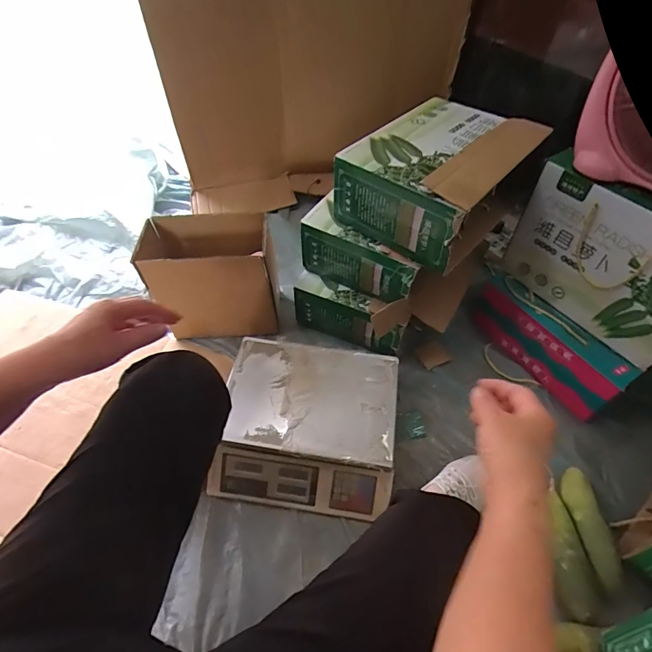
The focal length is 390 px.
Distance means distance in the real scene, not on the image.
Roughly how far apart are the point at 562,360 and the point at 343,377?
0.456 metres

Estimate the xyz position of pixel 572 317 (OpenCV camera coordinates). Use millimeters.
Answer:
(515, -18, 824)

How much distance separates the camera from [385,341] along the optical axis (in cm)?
88.4

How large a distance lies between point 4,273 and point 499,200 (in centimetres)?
132.1

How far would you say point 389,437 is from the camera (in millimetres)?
713

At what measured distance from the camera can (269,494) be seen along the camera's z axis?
2.387 feet

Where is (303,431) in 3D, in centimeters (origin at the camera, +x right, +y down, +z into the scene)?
(-4.1, 19.4, 72.3)

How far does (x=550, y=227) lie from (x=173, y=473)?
79.1 cm

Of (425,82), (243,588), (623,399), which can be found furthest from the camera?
(425,82)

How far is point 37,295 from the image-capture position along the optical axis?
1.097m

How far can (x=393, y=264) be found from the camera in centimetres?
77.7

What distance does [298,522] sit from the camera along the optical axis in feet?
2.353

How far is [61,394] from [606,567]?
109.9 cm

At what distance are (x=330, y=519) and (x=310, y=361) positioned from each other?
11.74 inches

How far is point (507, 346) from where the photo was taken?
921 millimetres

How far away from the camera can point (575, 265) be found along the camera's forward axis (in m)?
0.777

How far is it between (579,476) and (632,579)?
162 mm

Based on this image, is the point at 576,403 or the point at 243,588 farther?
the point at 576,403

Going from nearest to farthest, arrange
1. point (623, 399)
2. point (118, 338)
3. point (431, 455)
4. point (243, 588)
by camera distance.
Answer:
point (118, 338), point (243, 588), point (431, 455), point (623, 399)

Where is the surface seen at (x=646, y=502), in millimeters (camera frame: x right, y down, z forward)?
(604, 332, 743)

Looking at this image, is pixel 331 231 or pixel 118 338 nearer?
pixel 118 338

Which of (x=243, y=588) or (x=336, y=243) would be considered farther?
(x=336, y=243)

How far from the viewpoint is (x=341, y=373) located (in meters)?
0.796
